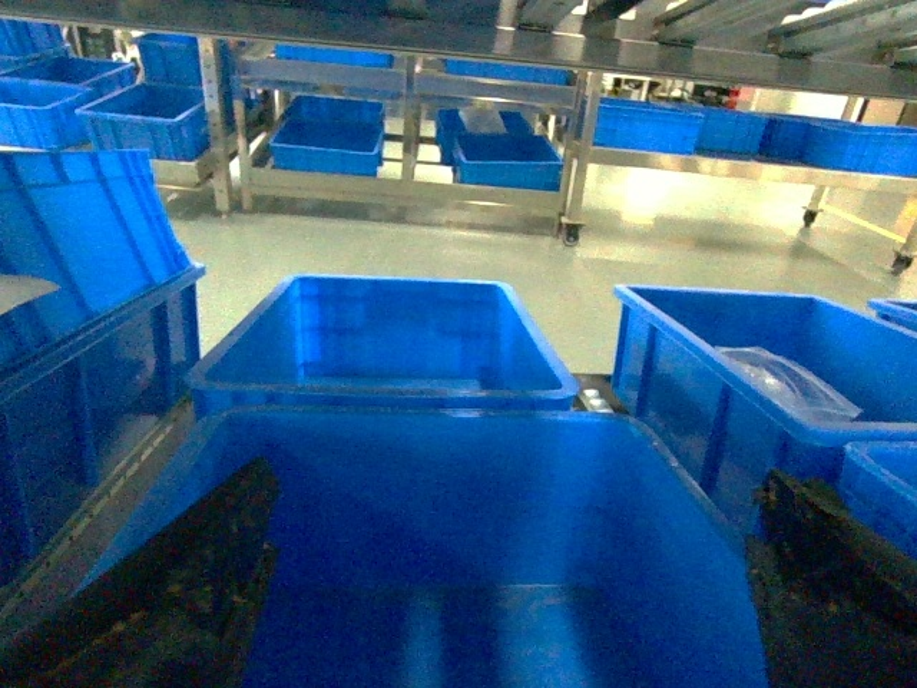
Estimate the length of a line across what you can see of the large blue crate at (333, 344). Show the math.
Physical size ~ 32.9 cm
Opposite edges: (214, 347), (547, 340)
Apparent size = sqrt((547 - 214)**2 + (347 - 340)**2) = 333 px
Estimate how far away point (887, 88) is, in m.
0.816
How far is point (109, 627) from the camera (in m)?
0.062
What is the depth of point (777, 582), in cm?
8.8
